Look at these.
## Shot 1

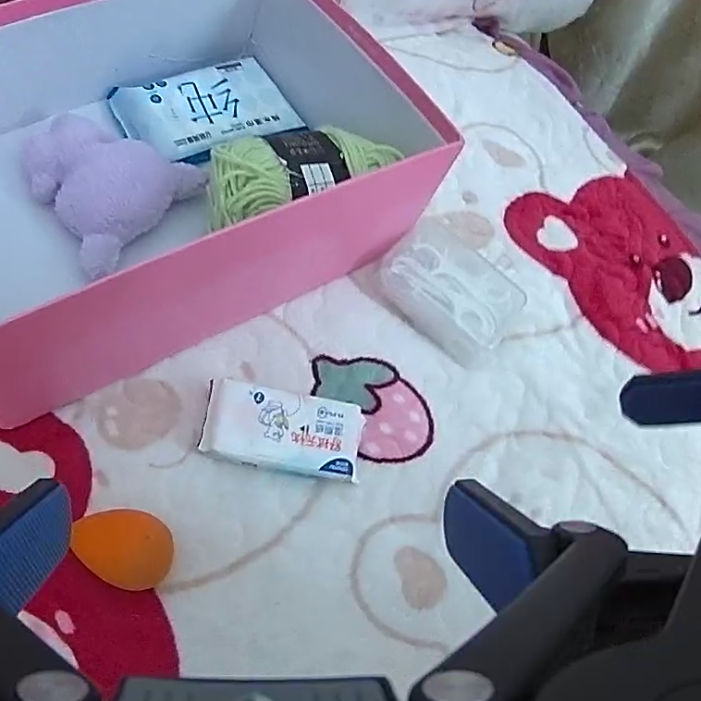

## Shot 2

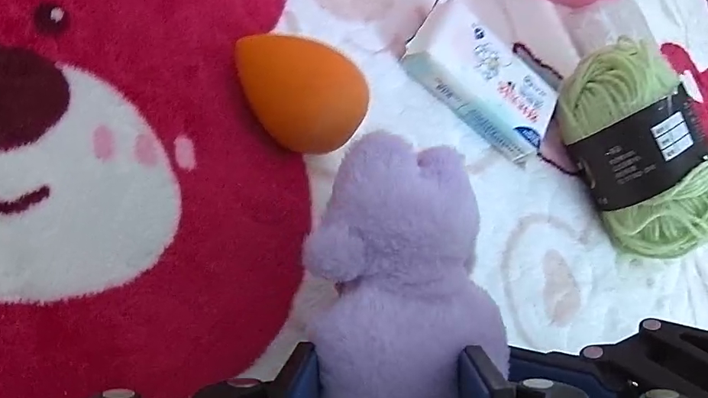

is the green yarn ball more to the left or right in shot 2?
right

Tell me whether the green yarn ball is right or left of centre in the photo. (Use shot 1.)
left

